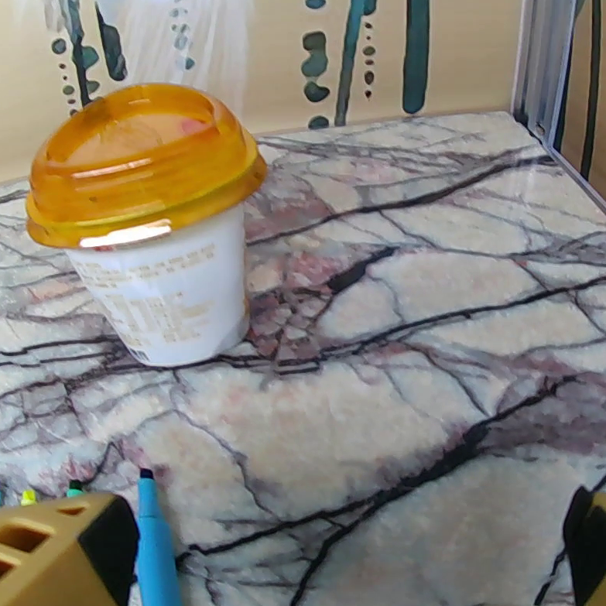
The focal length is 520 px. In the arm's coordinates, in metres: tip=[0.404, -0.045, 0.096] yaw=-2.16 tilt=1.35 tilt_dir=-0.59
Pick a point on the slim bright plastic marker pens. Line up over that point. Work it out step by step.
Slim bright plastic marker pens: pixel (157, 563)
Going straight down, the gripper lands at: (366, 587)
Offset right in the image ≈ -0.074 m
Offset up in the image ≈ 0.000 m
Image right, in the arm's axes = (cos(yaw), sin(yaw)) = (cos(-2.16), sin(-2.16)) = (-0.556, -0.831)
Image up, in the arm's axes = (-sin(yaw), cos(yaw)) = (0.831, -0.556)
Move = offset right × image right + offset up × image up = -0.074 × (-0.556, -0.831) + 0.000 × (0.831, -0.556) = (0.041, 0.061) m
Goal = tip + move = (0.404, -0.045) + (0.041, 0.061) = (0.445, 0.016) m
Length of the move = √(0.041² + 0.061²) = 0.073 m
Lined up to begin with (within 0.02 m)? 0.073 ≥ 0.02, so no
